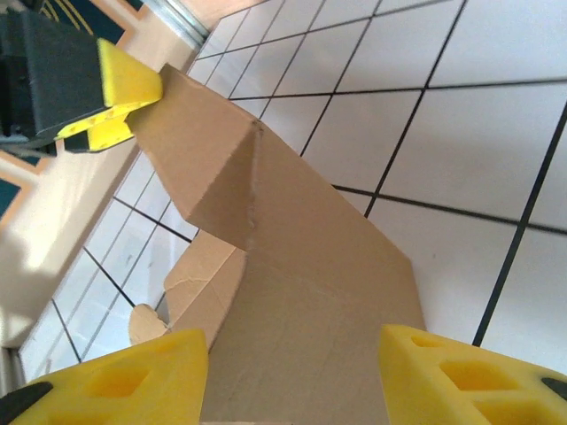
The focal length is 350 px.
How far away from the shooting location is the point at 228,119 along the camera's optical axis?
0.478ft

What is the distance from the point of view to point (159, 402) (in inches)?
2.45

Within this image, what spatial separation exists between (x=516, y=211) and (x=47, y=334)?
64.5 centimetres

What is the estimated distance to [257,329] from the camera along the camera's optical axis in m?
0.107

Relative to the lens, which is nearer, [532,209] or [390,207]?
[532,209]

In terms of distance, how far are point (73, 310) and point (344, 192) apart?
463mm

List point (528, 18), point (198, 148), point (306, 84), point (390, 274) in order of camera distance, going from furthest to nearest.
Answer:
point (306, 84), point (528, 18), point (390, 274), point (198, 148)

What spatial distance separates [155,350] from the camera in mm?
77

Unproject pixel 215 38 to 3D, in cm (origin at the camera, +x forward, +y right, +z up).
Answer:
(64.7, -12.6, 33.1)

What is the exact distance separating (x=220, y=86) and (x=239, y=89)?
0.209 ft

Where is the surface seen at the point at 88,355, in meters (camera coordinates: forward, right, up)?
(0.440, -0.248, -0.177)

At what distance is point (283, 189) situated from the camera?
133 mm

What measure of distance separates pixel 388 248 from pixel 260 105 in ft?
0.970

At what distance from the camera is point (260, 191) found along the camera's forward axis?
0.121 metres

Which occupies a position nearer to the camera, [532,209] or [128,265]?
[532,209]

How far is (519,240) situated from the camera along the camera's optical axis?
0.195m

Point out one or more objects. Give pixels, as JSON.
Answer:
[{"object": "raised panel", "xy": [310, 310]}]

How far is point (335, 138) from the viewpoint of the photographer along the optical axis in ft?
1.072
